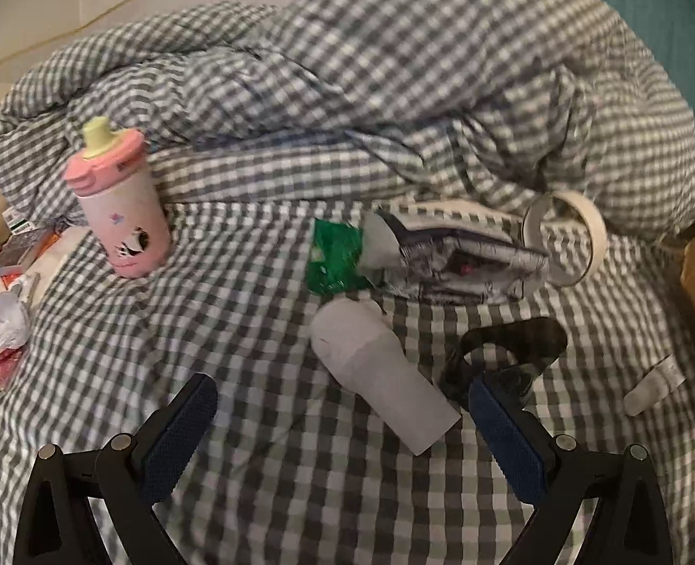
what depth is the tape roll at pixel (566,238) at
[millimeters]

Looks like 271 mm.

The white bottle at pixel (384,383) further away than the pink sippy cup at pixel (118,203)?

no

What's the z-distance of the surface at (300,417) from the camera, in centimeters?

Approximately 16.2 cm.

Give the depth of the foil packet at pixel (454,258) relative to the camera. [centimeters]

It's about 18.2 cm away.

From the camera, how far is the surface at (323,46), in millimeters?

212 mm, roughly.

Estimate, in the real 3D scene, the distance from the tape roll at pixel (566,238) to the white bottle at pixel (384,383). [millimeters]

Best guess: 269 mm.

